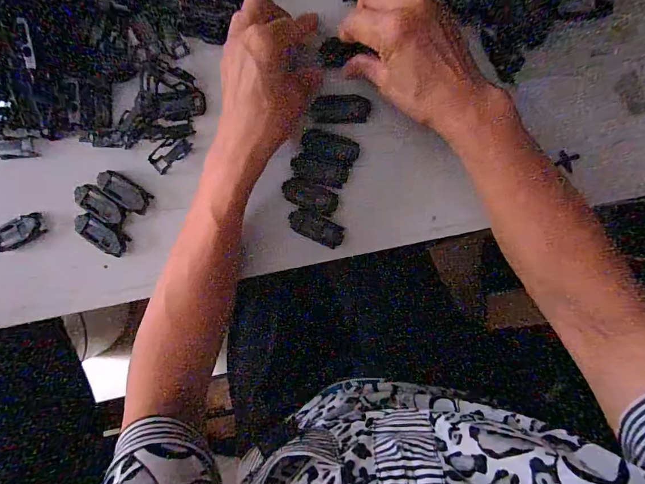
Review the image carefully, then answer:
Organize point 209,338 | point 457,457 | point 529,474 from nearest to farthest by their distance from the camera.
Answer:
point 529,474
point 457,457
point 209,338

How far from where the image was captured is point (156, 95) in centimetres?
31.2

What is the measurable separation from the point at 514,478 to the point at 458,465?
0.106ft

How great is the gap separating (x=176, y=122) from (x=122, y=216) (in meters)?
0.099

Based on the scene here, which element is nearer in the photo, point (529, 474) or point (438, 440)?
point (529, 474)

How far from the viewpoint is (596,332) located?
11.52 inches

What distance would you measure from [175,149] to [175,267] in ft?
0.399

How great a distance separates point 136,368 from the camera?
0.872ft

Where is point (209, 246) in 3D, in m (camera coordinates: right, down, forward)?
(-0.086, 0.003, 0.262)

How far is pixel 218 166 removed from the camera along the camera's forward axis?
0.258 metres

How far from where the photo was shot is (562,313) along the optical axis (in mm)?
311

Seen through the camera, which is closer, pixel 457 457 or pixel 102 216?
pixel 457 457

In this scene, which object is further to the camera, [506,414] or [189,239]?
[506,414]

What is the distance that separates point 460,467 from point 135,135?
36.3 cm

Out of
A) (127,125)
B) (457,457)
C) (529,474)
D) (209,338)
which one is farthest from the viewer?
(127,125)

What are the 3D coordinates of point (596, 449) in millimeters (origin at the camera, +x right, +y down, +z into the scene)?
(173, 131, 242)

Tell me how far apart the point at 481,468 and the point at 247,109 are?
28.0 cm

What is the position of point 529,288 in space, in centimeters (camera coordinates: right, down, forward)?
(17.8, 4.0, 32.3)

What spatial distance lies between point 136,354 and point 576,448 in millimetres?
313

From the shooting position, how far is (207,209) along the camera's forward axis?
0.854ft

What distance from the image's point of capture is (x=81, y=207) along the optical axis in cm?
31.2

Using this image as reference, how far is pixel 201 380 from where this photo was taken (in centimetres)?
26.8

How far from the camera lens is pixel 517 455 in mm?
224
